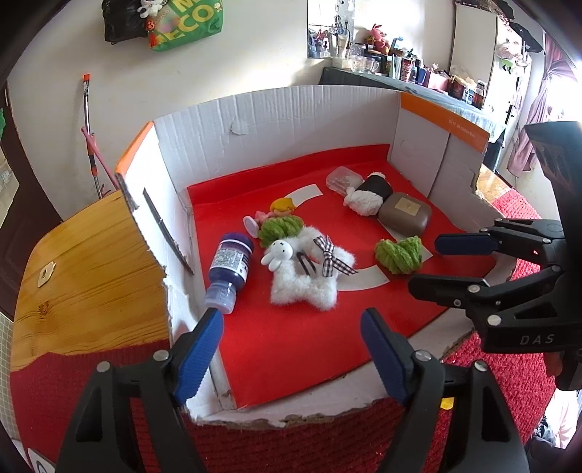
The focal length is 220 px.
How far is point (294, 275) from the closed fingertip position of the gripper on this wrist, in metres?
0.029

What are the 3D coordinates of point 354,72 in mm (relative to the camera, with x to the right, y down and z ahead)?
(316, -910, 822)

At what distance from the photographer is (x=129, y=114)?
2.421ft

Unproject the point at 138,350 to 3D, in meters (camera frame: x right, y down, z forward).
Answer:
(-0.121, 0.077, 0.133)

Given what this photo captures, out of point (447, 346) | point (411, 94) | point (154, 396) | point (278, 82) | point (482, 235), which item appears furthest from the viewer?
point (278, 82)

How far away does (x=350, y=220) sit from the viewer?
8.23 inches

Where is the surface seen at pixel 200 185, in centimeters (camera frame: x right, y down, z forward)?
(-9.3, -6.8, 20.5)

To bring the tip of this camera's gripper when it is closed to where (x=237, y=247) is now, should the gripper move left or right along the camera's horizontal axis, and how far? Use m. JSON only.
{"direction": "left", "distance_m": 0.039}

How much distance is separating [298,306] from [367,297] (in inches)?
2.01

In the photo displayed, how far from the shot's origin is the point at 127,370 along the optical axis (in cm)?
6.1

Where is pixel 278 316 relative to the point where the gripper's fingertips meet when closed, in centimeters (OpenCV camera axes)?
(-0.9, 0.9, 1.8)

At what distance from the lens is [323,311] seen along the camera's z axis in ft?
0.490

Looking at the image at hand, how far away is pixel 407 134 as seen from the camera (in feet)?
0.735

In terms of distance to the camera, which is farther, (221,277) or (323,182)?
(323,182)

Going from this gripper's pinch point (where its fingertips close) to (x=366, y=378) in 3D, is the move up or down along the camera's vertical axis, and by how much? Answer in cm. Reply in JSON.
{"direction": "down", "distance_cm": 3.6}

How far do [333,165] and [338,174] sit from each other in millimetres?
32

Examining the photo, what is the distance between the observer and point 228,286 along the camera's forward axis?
14.5cm

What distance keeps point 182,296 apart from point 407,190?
0.258 metres

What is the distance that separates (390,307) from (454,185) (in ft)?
0.525

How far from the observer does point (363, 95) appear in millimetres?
197

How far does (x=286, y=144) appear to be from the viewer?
0.712 feet

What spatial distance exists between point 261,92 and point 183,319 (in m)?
0.199

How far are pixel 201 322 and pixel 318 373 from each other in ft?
0.246

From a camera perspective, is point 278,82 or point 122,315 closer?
point 122,315

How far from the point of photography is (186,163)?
18.5 centimetres

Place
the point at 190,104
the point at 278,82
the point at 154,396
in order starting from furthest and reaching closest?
the point at 278,82
the point at 190,104
the point at 154,396

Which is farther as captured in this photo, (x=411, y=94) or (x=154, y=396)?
(x=411, y=94)
